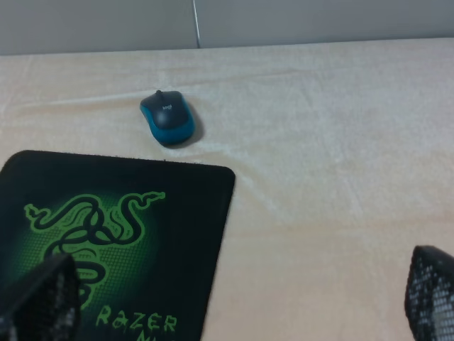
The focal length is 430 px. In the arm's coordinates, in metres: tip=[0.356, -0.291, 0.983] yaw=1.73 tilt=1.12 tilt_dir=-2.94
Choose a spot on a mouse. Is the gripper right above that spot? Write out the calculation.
Mouse: at (166, 110)
Going straight down, the gripper lands: below the picture
Offset right in the picture ≈ -0.092 m
Offset up in the picture ≈ 0.339 m
Picture right, in the arm's axes = (cos(yaw), sin(yaw)) = (cos(1.73), sin(1.73)) = (-0.159, 0.987)
Picture up, in the arm's axes = (-sin(yaw), cos(yaw)) = (-0.987, -0.159)
Move = offset right × picture right + offset up × picture up = -0.092 × (-0.159, 0.987) + 0.339 × (-0.987, -0.159) = (-0.320, -0.145) m
Goal = tip + move = (0.356, -0.291) + (-0.320, -0.145) = (0.036, -0.436) m
Length of the move = √((-0.320)² + (-0.145)²) = 0.351 m
Lined up (within 0.02 m)? 0.351 ≥ 0.02, so no
